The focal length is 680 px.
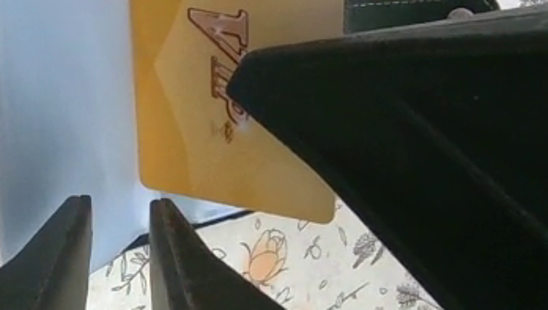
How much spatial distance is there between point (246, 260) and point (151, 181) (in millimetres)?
61

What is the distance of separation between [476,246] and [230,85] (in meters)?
0.061

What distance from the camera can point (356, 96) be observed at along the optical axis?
146 millimetres

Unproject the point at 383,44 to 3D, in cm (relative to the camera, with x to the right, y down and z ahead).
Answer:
(2.1, -2.2, 14.0)

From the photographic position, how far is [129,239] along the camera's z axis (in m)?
0.183

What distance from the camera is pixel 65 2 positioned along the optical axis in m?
0.146

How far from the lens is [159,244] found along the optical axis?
12.3 cm

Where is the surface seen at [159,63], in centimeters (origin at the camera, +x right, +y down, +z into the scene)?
(-2.9, -2.3, 16.7)

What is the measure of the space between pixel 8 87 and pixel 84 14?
27 millimetres

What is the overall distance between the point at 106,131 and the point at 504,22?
3.57 inches

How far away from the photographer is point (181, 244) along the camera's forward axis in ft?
0.367

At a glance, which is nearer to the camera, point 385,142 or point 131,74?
point 385,142

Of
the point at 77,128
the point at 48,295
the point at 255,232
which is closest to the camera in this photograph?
the point at 48,295

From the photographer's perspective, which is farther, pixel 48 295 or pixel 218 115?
pixel 218 115

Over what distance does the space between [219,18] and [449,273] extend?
2.87 inches

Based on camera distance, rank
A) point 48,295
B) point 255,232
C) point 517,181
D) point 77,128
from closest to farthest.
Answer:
point 48,295 → point 517,181 → point 77,128 → point 255,232

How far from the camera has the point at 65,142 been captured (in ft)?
0.504

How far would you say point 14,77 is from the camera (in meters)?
0.137

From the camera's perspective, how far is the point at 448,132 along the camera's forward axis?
0.140 m

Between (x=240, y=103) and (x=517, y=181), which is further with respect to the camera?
(x=240, y=103)

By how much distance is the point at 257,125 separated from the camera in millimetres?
164

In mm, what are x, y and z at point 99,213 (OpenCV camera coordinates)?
(-45, 15, 169)
